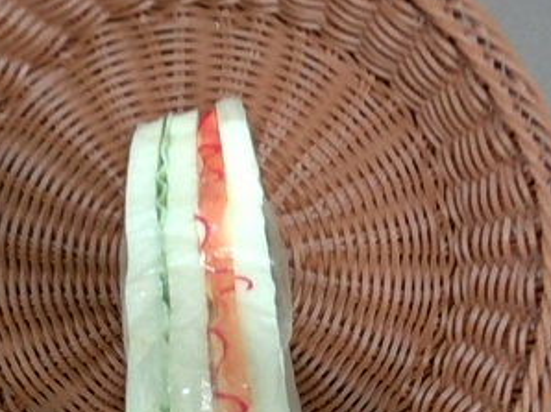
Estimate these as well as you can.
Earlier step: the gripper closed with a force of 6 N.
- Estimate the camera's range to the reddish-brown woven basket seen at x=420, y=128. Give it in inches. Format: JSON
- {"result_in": 12.3}
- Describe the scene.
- A layered white item that looks like a wrapped sandwich lies in a reddish-brown woven basket. Green and orange-red layers show between its white ones. A bit of plain grey surface is visible beyond the basket's rim.
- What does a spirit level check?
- It checks whether a surface is perfectly horizontal or vertical.
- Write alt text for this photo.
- A sandwich-like item with green and red layers rests in a brown woven basket.
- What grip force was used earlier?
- 6 N
